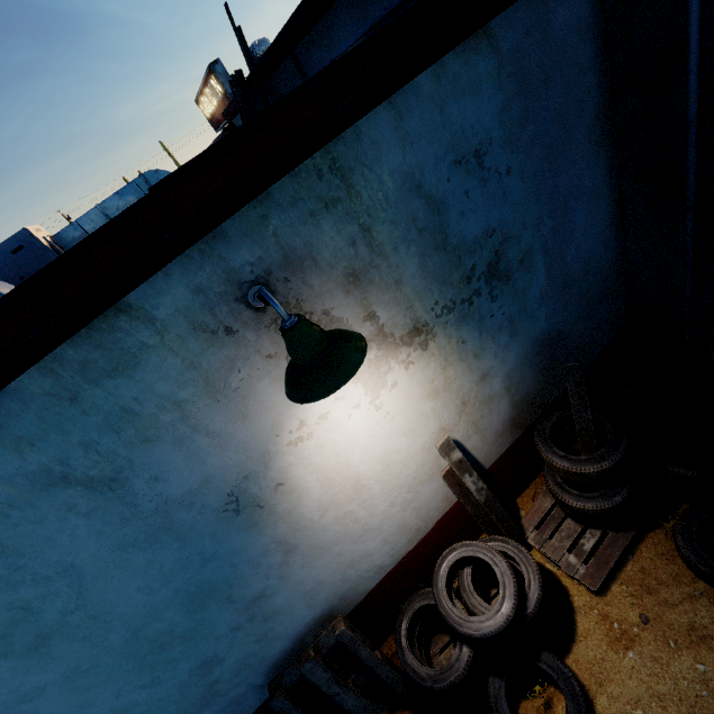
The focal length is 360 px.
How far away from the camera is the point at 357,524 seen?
2.95 metres

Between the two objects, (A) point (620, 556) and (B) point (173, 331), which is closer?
(B) point (173, 331)

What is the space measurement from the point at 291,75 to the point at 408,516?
22.0 ft

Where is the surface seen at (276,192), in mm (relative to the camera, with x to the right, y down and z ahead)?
(-411, -835, 1829)

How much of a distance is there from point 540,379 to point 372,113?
277cm

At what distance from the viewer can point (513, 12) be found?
2113mm

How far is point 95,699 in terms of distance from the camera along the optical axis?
91.3 inches

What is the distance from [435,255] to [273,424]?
5.05ft

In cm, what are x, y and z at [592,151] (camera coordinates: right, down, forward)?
(183, -160, 280)

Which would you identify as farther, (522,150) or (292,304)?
(522,150)

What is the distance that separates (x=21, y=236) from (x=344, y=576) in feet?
25.1

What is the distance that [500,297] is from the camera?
9.38 feet

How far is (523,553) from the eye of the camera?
3.01 m

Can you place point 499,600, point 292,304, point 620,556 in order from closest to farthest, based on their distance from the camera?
point 292,304, point 499,600, point 620,556

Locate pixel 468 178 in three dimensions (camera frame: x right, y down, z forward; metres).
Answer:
(0.73, -1.17, 2.34)

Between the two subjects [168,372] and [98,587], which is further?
[98,587]

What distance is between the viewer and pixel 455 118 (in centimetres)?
216

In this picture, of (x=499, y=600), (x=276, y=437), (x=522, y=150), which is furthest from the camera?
(x=499, y=600)

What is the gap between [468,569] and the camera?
3136 mm

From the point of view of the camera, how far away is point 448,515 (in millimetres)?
3526

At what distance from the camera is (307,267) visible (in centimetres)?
203

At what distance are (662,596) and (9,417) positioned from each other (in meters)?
4.63

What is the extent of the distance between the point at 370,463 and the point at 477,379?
115 centimetres
